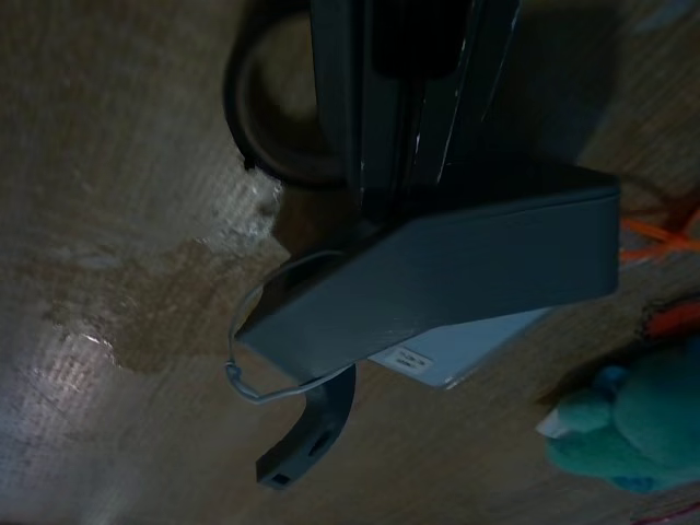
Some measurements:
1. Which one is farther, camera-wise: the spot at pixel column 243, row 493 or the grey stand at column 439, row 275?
spot at pixel column 243, row 493
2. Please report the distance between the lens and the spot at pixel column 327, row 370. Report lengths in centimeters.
13
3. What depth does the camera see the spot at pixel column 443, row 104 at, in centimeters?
7
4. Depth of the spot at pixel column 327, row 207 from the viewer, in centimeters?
14
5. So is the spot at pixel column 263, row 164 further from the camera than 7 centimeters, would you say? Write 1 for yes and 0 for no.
1
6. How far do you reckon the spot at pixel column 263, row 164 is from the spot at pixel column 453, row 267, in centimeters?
6
